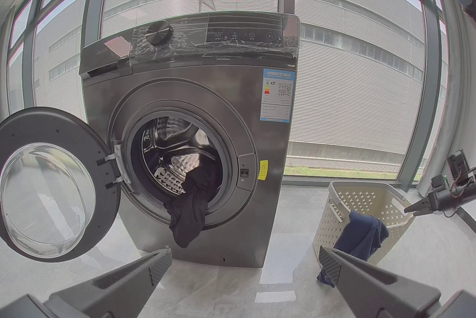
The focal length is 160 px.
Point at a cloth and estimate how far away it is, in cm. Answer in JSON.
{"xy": [188, 209], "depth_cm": 45.6}
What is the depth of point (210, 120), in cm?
35.2
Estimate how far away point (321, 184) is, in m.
1.247
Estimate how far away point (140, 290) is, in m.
0.060
